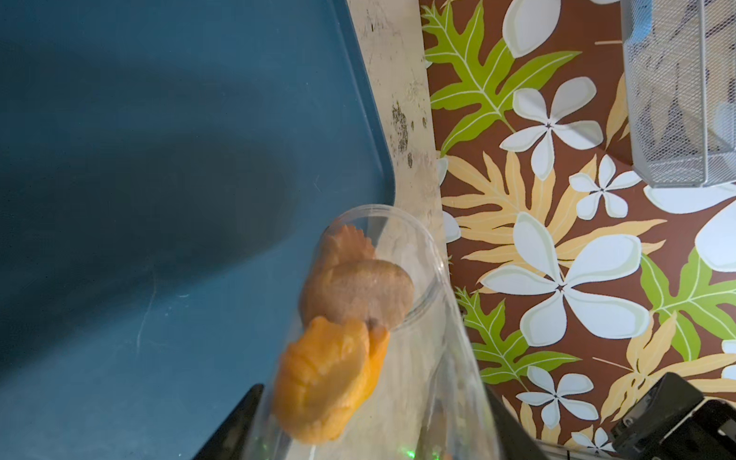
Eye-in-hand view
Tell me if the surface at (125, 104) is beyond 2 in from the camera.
Yep.

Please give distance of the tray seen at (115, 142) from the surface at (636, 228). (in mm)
It comes to 648 mm.

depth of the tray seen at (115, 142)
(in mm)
116 mm from the camera.

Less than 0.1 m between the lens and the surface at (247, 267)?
Nope.

